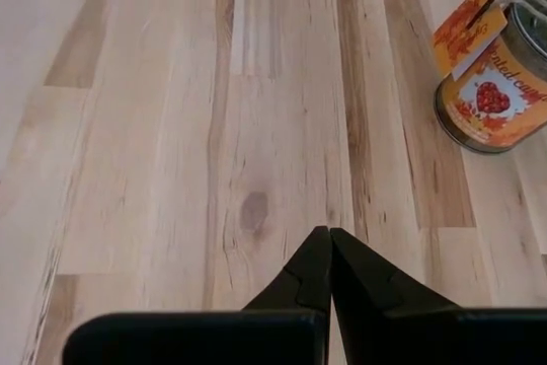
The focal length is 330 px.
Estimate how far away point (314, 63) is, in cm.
25.9
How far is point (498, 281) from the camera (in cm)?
21.4
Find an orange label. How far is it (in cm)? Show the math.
Pixel: (500, 102)
Edge pixels: (479, 57), (536, 129)
Span in pixels = √((536 − 479)² + (129 − 57)²) = 92 px
Actual span ≈ 6.0 cm
Distance from the camera = focal length × actual span ÷ span in pixels = 330 × 6.0 ÷ 92 = 21.5 cm
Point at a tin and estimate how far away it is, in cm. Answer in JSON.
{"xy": [543, 69], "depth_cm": 17.5}
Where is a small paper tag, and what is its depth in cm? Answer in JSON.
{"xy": [462, 44], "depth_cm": 20.7}
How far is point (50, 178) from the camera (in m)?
0.202
